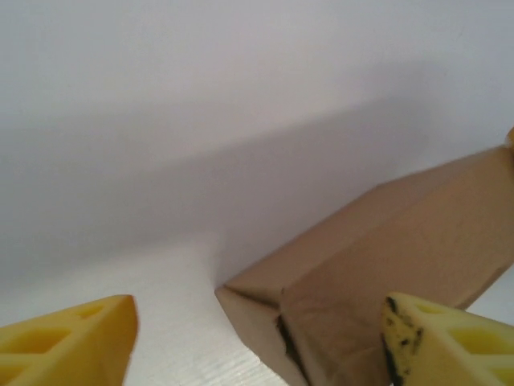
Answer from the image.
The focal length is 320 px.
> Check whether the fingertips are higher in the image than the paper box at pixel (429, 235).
no
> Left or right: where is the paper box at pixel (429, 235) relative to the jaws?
right
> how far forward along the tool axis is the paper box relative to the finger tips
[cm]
4.2
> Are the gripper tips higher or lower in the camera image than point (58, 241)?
lower
